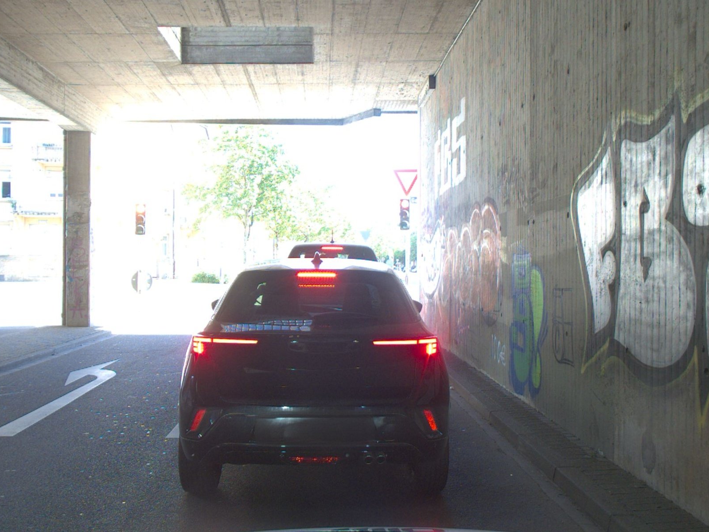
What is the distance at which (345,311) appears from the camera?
443 cm

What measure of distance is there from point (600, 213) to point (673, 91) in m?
1.34

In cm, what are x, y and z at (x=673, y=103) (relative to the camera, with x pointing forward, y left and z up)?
(455, -202, 99)

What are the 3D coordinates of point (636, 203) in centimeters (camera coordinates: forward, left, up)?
(507, -199, 42)

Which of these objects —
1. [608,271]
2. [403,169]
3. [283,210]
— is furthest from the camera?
[283,210]

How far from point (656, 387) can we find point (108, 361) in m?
8.40

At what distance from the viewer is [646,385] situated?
4890 millimetres

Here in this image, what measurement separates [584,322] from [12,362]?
7.91 m

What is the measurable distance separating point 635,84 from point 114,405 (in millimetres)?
5793

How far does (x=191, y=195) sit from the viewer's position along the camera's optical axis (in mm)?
63681

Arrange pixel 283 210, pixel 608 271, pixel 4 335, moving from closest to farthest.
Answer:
pixel 608 271 → pixel 4 335 → pixel 283 210

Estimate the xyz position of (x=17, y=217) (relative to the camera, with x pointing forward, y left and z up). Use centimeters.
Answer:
(4594, 2175, 297)

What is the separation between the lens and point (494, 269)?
923cm

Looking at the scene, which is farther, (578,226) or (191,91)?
(191,91)

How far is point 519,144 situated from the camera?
314 inches

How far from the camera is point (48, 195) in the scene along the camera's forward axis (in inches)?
1849

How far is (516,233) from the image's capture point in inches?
319

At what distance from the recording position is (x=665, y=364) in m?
4.64

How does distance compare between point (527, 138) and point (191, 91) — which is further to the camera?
point (191, 91)

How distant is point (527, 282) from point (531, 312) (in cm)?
32

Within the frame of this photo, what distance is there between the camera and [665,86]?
464 centimetres

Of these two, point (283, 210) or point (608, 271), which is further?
point (283, 210)

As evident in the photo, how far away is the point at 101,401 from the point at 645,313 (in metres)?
5.71
